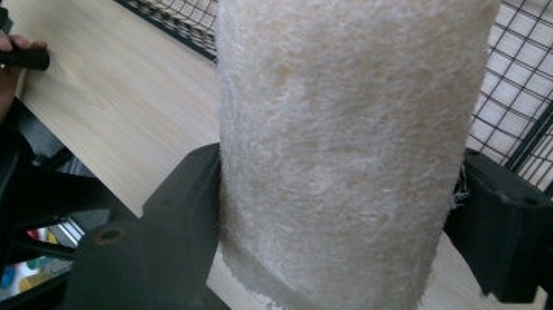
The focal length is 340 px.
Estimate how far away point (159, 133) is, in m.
0.324
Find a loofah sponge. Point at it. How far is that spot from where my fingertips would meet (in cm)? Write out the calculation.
Where the fingertips would meet: pixel (327, 164), depth ≈ 11.2 cm
Loofah sponge: pixel (352, 36), depth ≈ 5.4 cm
Forward = object depth - fingertip depth = 5.4 - 11.2 = -5.8 cm
Right of the fingertips ≈ 0.0 cm
Down from the fingertips ≈ -2.4 cm
Total distance = √(forward² + right² + down²) = √((-5.8)² + 0.0² + (-2.4)²) = 6.3 cm
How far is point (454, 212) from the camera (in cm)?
9.0
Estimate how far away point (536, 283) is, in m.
0.072
